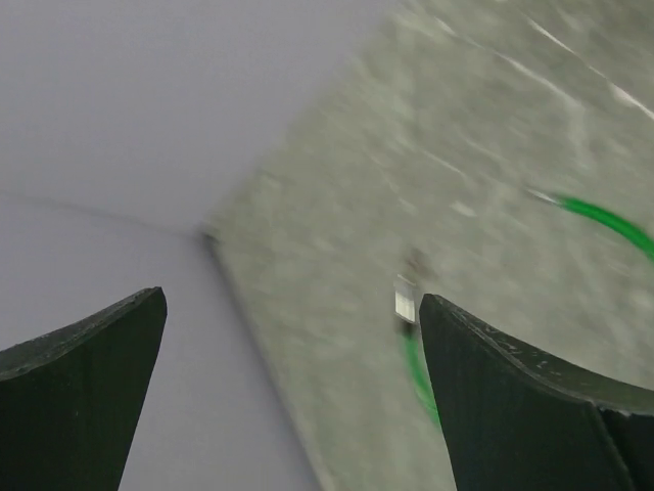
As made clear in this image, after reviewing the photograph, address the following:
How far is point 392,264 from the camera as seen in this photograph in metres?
0.529

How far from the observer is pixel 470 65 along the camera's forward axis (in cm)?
51.3

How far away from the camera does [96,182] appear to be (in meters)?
0.574

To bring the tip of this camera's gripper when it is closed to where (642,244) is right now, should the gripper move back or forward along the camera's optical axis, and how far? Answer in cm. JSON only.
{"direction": "forward", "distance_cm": 24.3}

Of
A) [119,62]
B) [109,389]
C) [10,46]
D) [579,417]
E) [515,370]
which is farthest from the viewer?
[119,62]

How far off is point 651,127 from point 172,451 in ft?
1.838

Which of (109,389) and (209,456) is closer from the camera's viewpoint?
(109,389)

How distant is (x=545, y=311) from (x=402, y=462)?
224 mm

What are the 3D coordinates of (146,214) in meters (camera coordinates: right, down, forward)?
(-0.277, -0.048, 0.665)

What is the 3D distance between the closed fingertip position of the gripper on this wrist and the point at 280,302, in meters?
0.475

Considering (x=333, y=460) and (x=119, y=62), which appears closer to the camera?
(x=119, y=62)

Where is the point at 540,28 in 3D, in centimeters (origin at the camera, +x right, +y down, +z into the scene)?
(22.7, -23.1, 47.6)

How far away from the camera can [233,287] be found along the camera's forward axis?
0.680 meters

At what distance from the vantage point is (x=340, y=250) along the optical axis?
573 mm

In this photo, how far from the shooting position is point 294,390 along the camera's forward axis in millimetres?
581

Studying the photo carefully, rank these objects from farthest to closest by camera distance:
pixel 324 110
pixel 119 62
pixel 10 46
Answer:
pixel 324 110 > pixel 119 62 > pixel 10 46

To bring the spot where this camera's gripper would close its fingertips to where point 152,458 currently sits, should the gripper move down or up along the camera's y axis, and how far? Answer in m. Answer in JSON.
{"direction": "down", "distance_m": 0.195}

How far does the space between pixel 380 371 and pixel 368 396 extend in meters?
0.034

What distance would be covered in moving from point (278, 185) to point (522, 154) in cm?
33.3

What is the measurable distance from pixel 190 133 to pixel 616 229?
1.634 ft

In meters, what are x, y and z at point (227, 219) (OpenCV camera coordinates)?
(-0.160, -0.042, 0.703)

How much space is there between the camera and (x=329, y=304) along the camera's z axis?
57.0cm

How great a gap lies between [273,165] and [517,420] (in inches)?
24.19

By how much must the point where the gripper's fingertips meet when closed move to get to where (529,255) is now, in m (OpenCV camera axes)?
(0.214, -0.009, 0.298)

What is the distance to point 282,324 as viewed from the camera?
0.608m

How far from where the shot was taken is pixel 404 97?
0.557 meters
